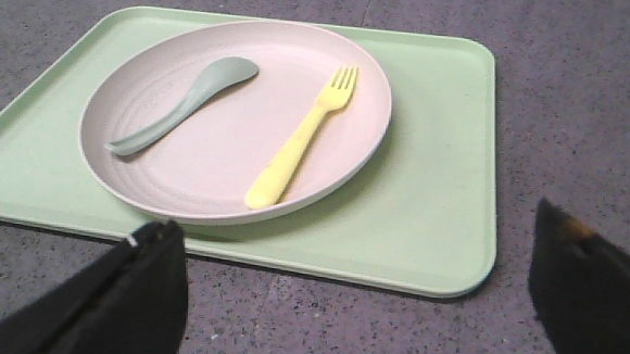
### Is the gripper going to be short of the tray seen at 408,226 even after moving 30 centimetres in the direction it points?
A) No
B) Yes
A

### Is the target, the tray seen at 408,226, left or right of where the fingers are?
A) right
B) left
A

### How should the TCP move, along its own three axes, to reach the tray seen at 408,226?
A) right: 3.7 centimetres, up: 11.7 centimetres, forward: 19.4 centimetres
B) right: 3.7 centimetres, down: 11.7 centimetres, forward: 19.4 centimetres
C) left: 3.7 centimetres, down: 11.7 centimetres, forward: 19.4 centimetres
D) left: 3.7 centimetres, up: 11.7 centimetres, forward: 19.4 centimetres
B

